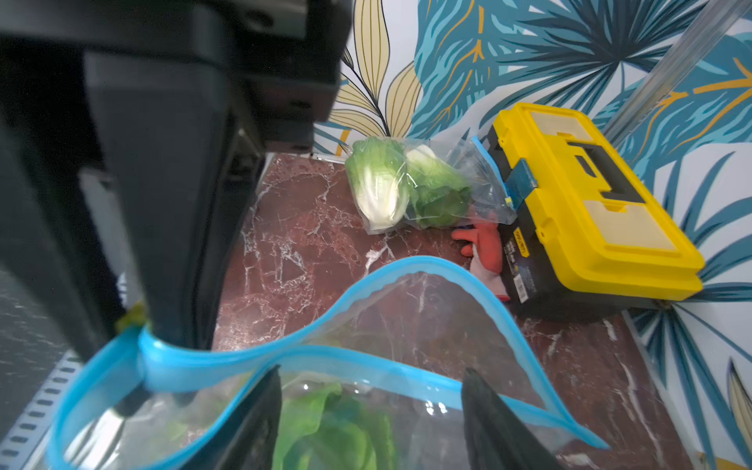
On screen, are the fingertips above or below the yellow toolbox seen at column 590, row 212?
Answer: Below
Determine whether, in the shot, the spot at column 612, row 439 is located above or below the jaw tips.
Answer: Below
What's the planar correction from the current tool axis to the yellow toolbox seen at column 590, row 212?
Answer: 28.7 cm to the right / 4.6 cm down
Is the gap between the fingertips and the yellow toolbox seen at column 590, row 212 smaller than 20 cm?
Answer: No
